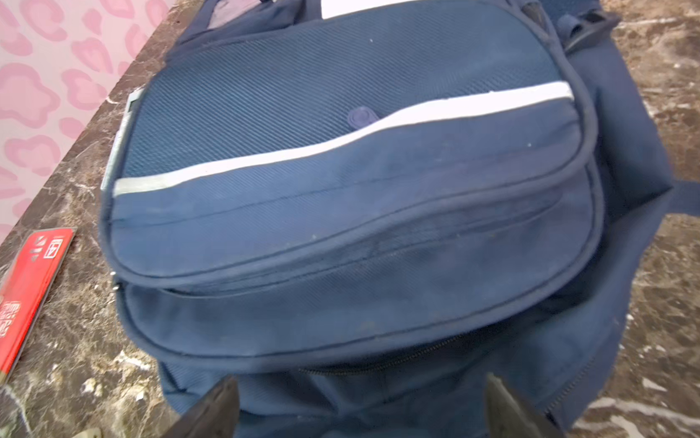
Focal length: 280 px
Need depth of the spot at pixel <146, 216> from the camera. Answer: Around 0.146 metres.
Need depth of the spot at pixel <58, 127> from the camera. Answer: Around 0.506 metres.
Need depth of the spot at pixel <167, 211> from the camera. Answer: Around 0.145 metres.
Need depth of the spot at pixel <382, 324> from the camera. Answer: Around 0.109 metres.
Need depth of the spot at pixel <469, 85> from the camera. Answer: Around 0.139 metres.
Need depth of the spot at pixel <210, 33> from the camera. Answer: Around 0.238 metres.
